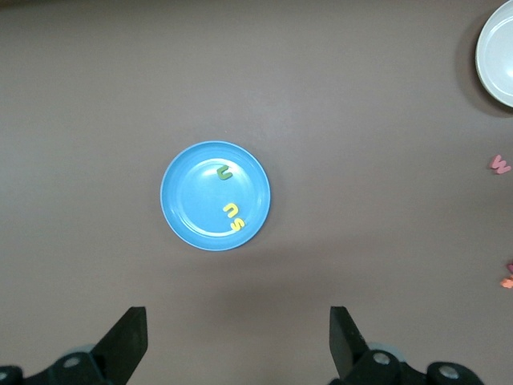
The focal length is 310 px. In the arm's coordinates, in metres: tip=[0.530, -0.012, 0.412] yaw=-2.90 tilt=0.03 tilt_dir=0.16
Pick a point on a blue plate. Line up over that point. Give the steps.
Blue plate: pixel (214, 188)
Where the gripper would land: (261, 211)
Error right in the picture ≈ -0.086 m
Error up in the picture ≈ 0.042 m
Picture right, in the arm's axes = (cos(yaw), sin(yaw)) = (cos(-2.90), sin(-2.90)) = (-0.971, -0.239)
Picture up, in the arm's axes = (-sin(yaw), cos(yaw)) = (0.239, -0.971)
Move = error right × picture right + error up × picture up = -0.086 × (-0.971, -0.239) + 0.042 × (0.239, -0.971) = (0.094, -0.020) m
Goal = tip + move = (0.530, -0.012) + (0.094, -0.020) = (0.624, -0.032) m
Distance to move = √(0.094² + (-0.020)²) = 0.096 m
Lined up before moving (within 0.02 m)? 0.096 ≥ 0.02, so no
